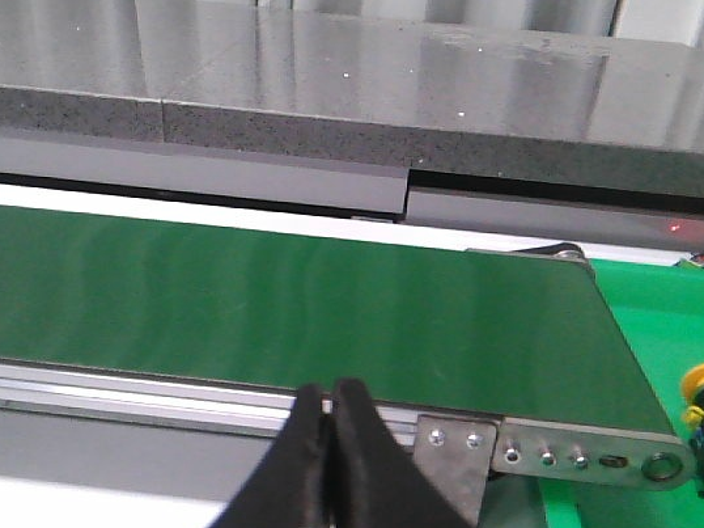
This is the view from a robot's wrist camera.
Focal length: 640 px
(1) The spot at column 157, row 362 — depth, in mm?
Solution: 287 mm
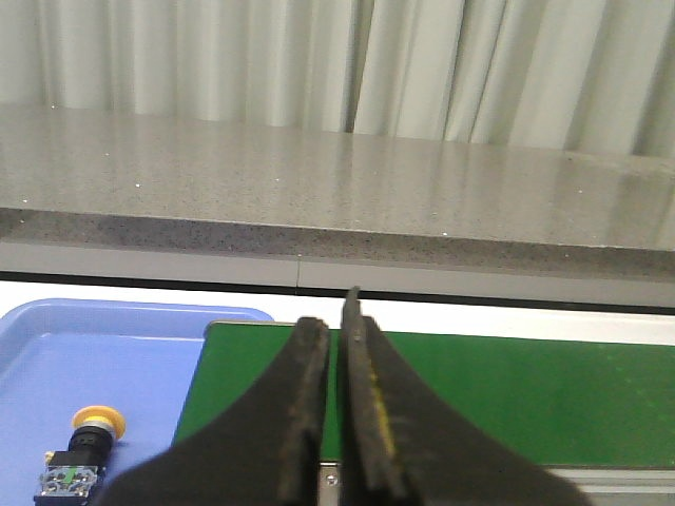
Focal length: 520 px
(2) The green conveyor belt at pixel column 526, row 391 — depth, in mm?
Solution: 407 mm
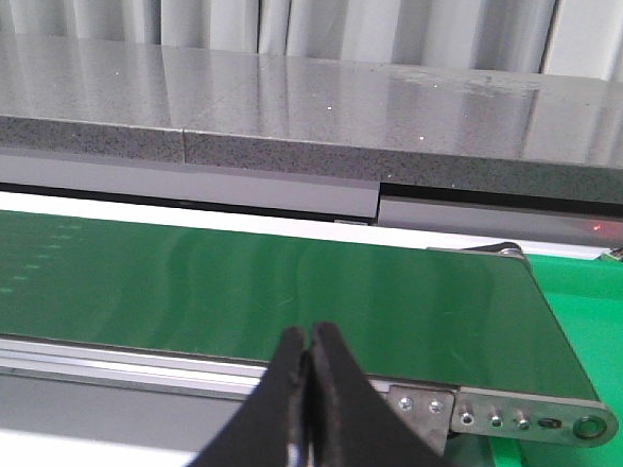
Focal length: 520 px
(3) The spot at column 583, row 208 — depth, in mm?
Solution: 582 mm
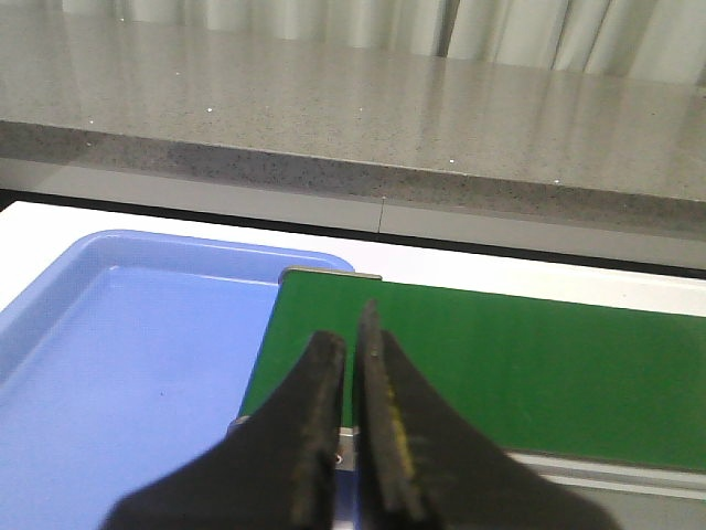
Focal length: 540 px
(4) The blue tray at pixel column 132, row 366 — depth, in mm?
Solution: 414 mm
